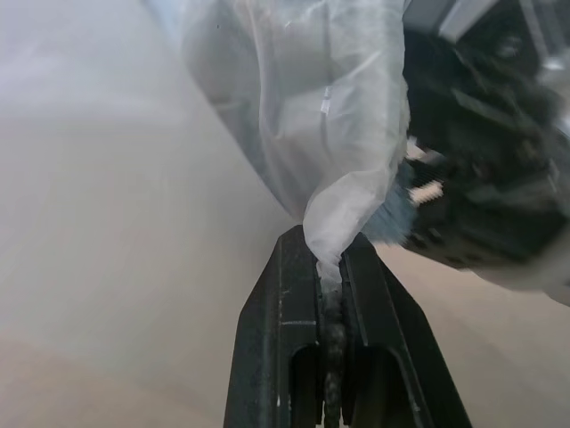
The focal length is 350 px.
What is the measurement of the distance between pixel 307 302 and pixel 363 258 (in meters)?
0.015

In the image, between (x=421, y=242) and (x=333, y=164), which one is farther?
(x=421, y=242)

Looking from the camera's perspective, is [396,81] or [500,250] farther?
[500,250]

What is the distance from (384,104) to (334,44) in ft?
0.064

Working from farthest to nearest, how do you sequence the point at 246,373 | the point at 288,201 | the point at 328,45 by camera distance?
1. the point at 288,201
2. the point at 328,45
3. the point at 246,373

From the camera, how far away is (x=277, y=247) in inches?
2.84

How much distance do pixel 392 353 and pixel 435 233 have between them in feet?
0.240

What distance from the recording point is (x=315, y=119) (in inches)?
3.34

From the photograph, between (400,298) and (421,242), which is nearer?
(400,298)

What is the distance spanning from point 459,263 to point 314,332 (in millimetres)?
92

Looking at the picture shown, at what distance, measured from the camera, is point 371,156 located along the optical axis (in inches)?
2.79

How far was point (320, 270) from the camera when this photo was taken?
0.068 m

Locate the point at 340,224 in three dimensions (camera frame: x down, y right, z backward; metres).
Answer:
(0.002, 0.011, -0.071)

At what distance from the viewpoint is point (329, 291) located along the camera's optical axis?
6.6cm

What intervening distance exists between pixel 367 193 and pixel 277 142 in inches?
1.42

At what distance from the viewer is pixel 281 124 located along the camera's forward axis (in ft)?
0.306

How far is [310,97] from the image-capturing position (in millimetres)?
85

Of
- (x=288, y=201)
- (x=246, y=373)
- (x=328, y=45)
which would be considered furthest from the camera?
(x=288, y=201)

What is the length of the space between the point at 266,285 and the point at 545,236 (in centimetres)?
8.6

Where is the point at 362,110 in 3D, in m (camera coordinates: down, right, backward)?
(-0.022, 0.016, -0.074)

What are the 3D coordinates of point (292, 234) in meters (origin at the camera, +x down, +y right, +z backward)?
(0.004, 0.001, -0.075)

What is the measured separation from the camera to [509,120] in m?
0.090

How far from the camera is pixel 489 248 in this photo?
11.3 cm
